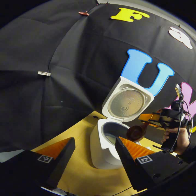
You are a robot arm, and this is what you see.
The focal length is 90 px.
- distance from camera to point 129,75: 20 in.
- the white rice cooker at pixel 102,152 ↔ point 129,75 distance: 20 in.
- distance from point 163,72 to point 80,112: 31 in.
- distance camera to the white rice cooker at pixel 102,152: 9 in.
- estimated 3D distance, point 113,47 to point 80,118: 30 in.
